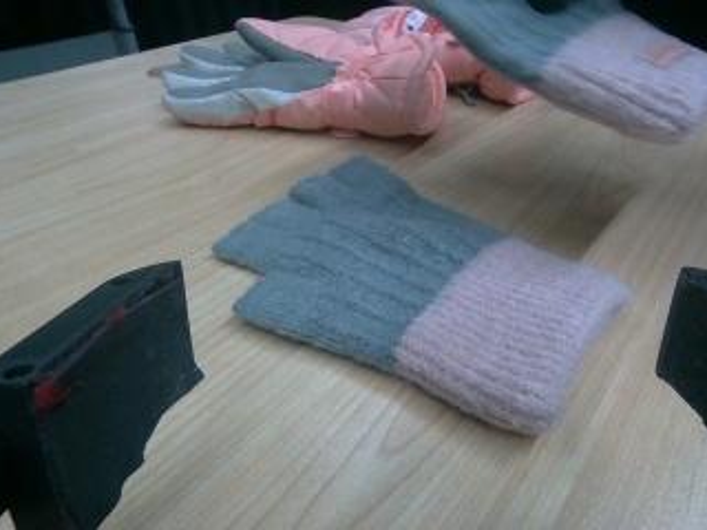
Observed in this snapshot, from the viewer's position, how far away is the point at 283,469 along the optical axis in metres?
0.136

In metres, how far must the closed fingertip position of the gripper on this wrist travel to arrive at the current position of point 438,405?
0.054

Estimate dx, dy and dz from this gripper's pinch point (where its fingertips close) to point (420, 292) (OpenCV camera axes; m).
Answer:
(0.008, 0.002, 0.060)

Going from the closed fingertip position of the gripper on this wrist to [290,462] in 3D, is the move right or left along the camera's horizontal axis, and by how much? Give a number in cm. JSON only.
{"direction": "left", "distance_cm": 3.4}

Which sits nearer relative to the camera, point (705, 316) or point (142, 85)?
point (705, 316)

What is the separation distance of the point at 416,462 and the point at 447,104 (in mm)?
294

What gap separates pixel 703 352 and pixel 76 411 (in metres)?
0.096

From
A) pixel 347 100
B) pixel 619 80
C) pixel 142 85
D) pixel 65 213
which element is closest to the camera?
pixel 619 80

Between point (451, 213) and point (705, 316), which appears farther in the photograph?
point (451, 213)

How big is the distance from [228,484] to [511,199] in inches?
7.51

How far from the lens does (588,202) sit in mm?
244

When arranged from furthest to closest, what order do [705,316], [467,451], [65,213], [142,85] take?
[142,85], [65,213], [467,451], [705,316]

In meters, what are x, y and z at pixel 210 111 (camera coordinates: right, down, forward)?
(-0.094, -0.102, 0.324)

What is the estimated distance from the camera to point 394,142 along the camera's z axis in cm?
31.1

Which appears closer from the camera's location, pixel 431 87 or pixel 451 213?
pixel 451 213

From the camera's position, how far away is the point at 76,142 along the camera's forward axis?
1.066 feet

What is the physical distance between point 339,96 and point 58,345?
10.27 inches

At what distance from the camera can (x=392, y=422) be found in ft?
0.481

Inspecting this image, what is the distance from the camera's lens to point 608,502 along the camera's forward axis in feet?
0.405

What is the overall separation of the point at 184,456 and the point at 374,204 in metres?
0.135

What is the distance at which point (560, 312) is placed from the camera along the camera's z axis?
153 millimetres

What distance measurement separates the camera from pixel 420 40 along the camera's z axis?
315 millimetres

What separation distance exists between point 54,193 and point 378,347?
216 millimetres

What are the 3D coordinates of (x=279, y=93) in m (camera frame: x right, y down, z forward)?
(-0.047, -0.109, 0.309)

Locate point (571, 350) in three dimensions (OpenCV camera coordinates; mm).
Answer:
(66, 26, 142)

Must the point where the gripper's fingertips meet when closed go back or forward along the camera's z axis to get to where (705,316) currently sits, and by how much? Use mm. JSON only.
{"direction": "back", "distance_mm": 36}

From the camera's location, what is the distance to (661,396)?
14.9cm
